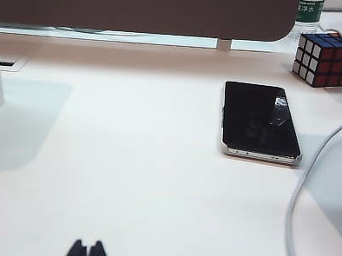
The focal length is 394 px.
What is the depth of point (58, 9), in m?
0.65
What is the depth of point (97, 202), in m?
0.34
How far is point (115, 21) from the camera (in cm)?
64.4
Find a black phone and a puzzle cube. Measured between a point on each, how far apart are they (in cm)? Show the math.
Black phone: at (259, 121), depth: about 44.8 cm
Puzzle cube: at (326, 58), depth: about 53.0 cm
Gap across the image: about 14.0 cm
Depth gap = 53.0 - 44.8 = 8.2 cm
Straight-line distance = sqrt(gap across the image^2 + depth gap^2) = sqrt(14.0^2 + 8.2^2) = 16.2 cm
